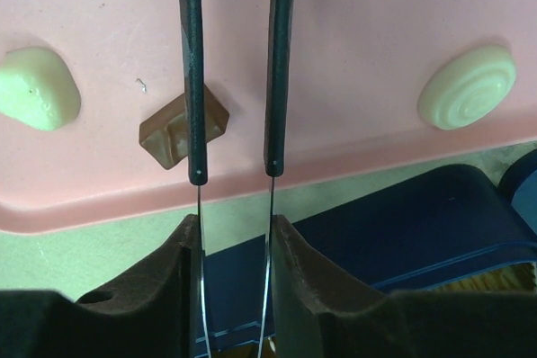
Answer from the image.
Q: What about the pink tray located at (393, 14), within 0.05 meters of the jaw tips?
A: no
Q: how far is the brown bar off the gripper centerline, left or right in m?
A: I'd say 0.029 meters to the left.
Q: Project the fingertip-to-brown bar vector onto the approach axis: how long is it in m?
A: Around 0.034 meters forward.
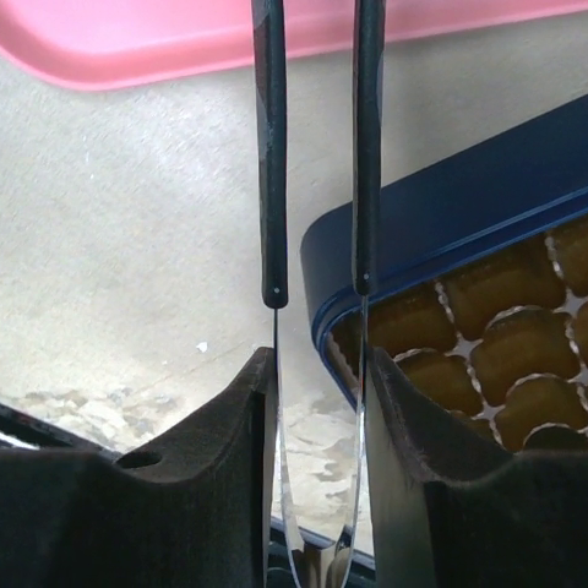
Q: What about the navy tin located at (480, 213), within 0.05 meters of the jaw tips?
A: no
Q: how far is the pink tray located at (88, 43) off the gripper centerline, left or right in m?
A: I'd say 0.075 meters to the left.
Q: Project the fingertip-to-pink tray vector onto the approach axis: how long is it in m?
A: Around 0.088 meters forward.
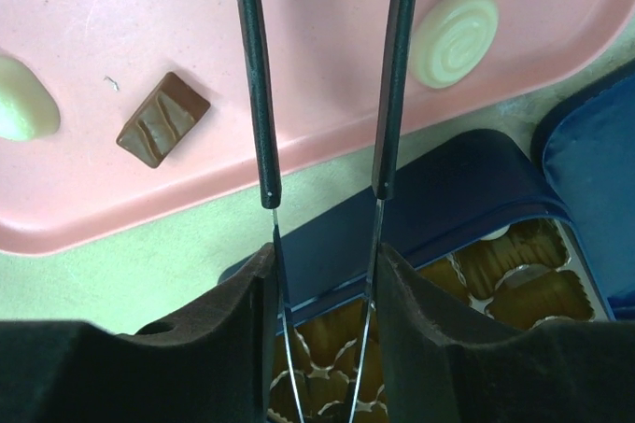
Q: What about the chocolate located at (174, 107), within 0.05 meters of the jaw tips?
A: no
Q: how far is the pink tray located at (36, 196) off the gripper centerline, left or right in m?
A: I'd say 0.141 meters to the left.
Q: Project the fingertip-to-pink tray vector onto the approach axis: how long is it in m?
A: Around 0.044 meters forward.
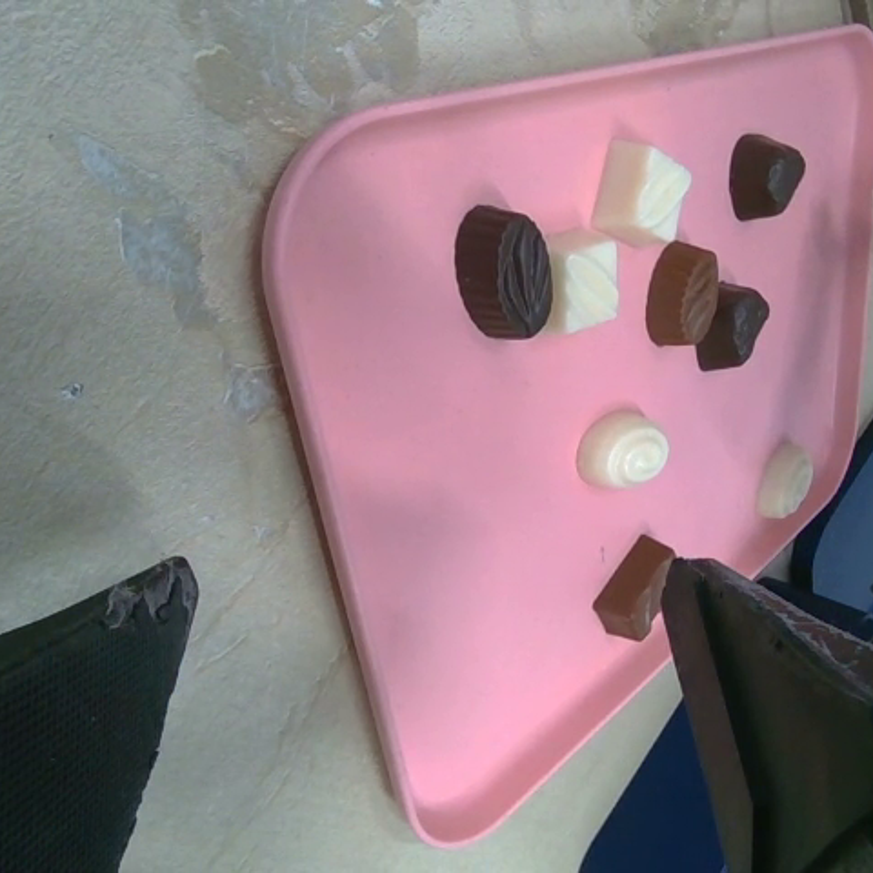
Q: What about the pink tray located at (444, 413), within 0.2 meters of the jaw tips?
A: yes
